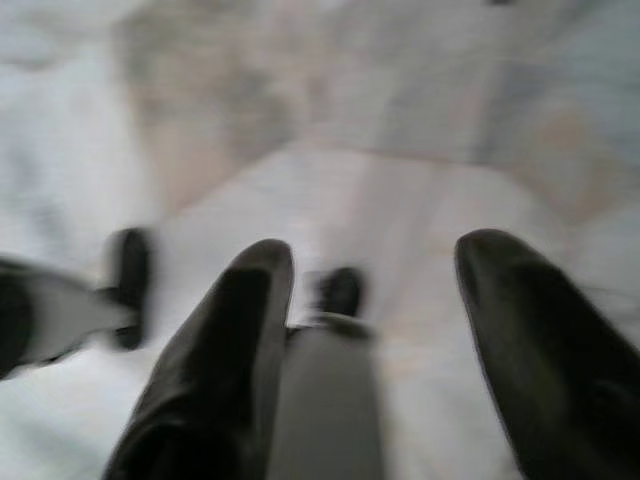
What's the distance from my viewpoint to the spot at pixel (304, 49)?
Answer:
61.2 centimetres.
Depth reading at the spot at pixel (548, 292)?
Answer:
6.7 centimetres.
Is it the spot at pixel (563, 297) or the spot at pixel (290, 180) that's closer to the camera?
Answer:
The spot at pixel (563, 297).
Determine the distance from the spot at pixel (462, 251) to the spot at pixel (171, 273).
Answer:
60.1 centimetres.
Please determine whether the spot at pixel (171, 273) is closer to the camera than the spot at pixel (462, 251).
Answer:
Nope.
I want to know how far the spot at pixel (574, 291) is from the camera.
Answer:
6.7 centimetres.
